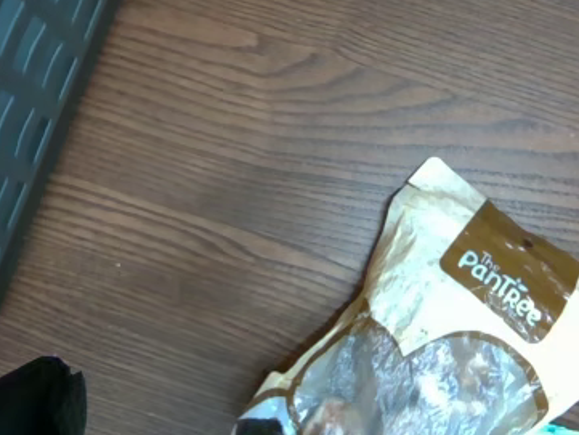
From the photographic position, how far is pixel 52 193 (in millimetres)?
334

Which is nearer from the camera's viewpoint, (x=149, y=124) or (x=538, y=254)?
(x=538, y=254)

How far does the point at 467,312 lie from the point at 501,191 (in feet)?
0.287

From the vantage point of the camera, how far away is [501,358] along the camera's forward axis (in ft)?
0.921

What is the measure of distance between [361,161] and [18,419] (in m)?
0.268

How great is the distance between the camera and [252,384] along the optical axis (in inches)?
12.54

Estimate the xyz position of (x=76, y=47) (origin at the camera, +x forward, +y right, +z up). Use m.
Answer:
(0.282, -0.113, 0.090)

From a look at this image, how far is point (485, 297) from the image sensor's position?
0.282 m

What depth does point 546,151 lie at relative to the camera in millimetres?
322

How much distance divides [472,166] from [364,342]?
13.2cm

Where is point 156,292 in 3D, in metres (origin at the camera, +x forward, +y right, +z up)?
(0.326, -0.080, -0.046)

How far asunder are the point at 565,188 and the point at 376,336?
0.518 feet

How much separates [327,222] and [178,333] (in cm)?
11.3

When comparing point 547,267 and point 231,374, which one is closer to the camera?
point 547,267

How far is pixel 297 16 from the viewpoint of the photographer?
33.7 centimetres

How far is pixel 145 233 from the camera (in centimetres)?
32.9

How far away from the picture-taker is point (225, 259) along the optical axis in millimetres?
325

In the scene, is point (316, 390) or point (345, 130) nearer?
point (316, 390)

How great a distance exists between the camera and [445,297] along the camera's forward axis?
0.924 feet

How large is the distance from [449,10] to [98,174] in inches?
9.82

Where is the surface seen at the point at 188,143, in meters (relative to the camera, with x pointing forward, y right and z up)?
(0.332, -0.063, 0.047)
